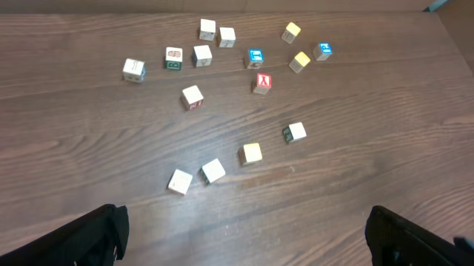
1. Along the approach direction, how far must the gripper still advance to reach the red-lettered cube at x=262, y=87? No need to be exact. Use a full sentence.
The gripper's remaining advance to be level with the red-lettered cube at x=262, y=87 is 0.41 meters.
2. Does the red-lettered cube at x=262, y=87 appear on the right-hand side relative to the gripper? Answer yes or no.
Yes
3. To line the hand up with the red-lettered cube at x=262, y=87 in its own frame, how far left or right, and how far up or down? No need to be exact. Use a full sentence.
In the end effector's frame, pointing the fingers straight at the red-lettered cube at x=262, y=87 calls for a shift of 0.05 meters to the right and 0.06 meters down.
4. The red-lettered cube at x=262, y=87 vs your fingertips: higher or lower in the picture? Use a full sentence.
In the picture, the red-lettered cube at x=262, y=87 appears higher than the fingertips.
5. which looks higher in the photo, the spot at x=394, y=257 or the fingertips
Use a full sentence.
The fingertips are higher in the photo.
